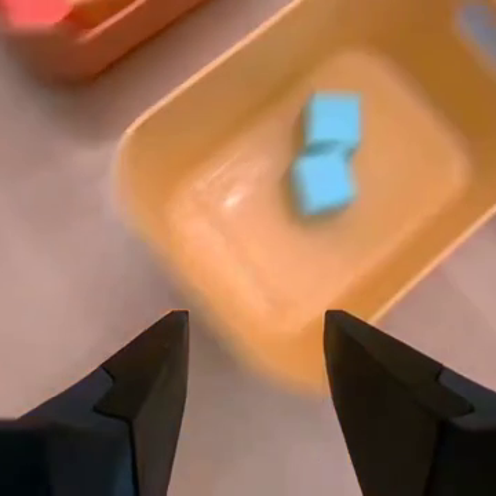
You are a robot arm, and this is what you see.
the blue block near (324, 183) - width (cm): 3.2
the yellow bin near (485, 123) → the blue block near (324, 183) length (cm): 10.0
